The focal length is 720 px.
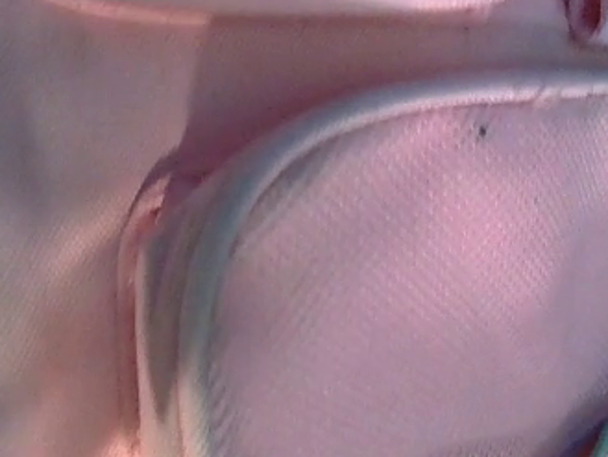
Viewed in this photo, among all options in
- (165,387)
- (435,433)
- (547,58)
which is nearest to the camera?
(165,387)

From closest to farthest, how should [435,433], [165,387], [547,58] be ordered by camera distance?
[165,387] < [435,433] < [547,58]

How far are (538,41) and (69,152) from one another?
0.355ft

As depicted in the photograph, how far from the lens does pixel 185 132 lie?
0.119m

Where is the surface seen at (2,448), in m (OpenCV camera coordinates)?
(-0.045, 0.033, 0.104)

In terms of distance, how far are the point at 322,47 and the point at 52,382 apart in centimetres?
7.4

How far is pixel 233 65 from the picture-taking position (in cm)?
12.4

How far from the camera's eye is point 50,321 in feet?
0.353

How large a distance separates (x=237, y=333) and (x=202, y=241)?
0.014m

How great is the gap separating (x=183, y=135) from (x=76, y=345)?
3.8cm

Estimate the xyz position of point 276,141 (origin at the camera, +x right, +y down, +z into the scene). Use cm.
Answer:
(-0.4, -1.2, 10.4)

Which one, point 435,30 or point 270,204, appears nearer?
point 270,204

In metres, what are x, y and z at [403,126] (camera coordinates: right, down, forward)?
(0.016, -0.017, 0.119)

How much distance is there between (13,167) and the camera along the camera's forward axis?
0.104 meters

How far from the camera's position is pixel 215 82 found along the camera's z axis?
122mm

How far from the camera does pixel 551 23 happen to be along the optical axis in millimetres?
167

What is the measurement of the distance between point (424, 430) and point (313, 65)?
0.071 meters

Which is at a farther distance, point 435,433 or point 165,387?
point 435,433

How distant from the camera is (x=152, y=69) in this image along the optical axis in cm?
11.7

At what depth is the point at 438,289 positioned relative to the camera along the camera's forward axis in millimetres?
134

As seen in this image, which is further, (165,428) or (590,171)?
(590,171)

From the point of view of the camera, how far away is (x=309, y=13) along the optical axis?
0.373 feet
